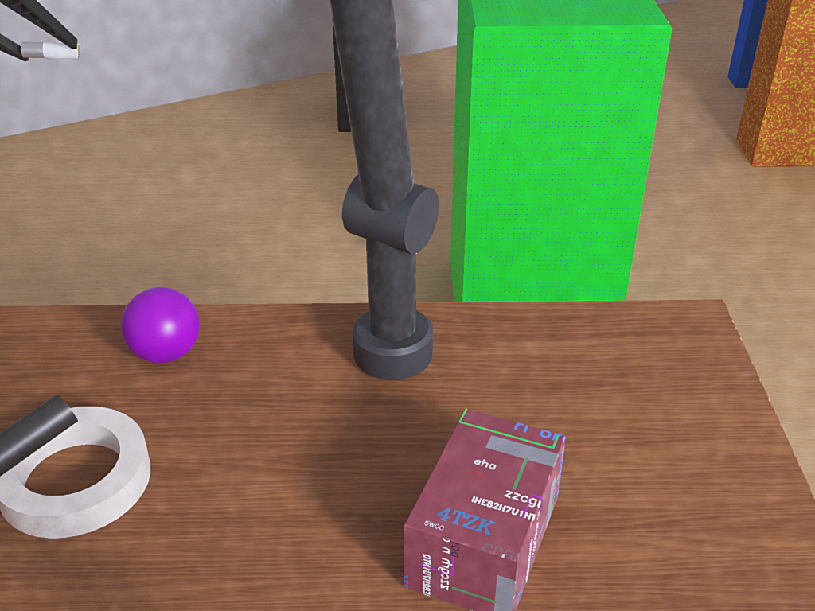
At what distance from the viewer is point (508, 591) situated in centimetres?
61.2

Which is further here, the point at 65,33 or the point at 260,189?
the point at 260,189

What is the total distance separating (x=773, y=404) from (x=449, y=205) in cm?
101.8

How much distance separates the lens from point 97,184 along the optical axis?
2.68 meters

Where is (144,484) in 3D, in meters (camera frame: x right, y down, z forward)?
(-0.201, 0.137, 0.725)

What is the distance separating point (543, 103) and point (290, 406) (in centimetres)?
102.1

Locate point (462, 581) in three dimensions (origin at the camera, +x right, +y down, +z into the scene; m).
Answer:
(0.036, 0.181, 0.624)

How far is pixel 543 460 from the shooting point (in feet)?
2.16

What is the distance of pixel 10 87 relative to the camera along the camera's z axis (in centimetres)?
285.2

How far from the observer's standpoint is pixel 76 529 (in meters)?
0.69

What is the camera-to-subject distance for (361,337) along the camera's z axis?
2.682 ft

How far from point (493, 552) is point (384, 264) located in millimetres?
264

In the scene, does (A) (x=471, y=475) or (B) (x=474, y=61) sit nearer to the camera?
(A) (x=471, y=475)

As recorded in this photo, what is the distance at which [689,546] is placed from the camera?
2.237ft

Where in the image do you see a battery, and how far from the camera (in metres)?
[48,50], 0.873 metres

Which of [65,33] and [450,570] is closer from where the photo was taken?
[450,570]

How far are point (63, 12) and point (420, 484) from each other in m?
2.52

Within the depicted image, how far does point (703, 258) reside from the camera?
238.3cm
